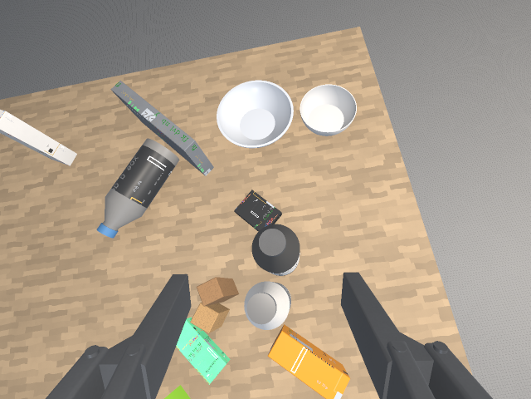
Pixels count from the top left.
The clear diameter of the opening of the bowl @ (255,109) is 5 in.
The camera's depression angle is 72 deg.
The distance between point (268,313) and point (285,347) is 4 in.
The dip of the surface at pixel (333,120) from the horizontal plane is 0 deg.
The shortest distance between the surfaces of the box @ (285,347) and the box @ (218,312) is 3 in.
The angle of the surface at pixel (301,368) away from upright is 90 deg.
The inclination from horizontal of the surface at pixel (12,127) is 90 deg.
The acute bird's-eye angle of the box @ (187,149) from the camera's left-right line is 41 deg.
